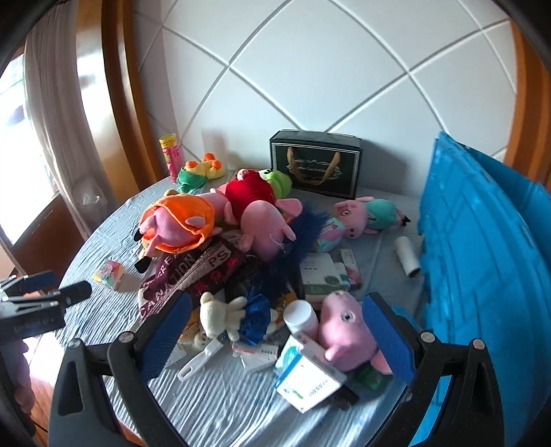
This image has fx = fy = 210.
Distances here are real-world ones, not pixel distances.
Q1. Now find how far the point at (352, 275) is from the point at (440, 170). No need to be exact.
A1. 28 cm

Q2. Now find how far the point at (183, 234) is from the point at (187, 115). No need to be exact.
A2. 70 cm

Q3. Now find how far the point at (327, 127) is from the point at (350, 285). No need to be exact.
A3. 51 cm

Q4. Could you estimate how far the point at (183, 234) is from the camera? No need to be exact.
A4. 29 cm

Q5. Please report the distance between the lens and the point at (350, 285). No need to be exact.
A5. 40 cm

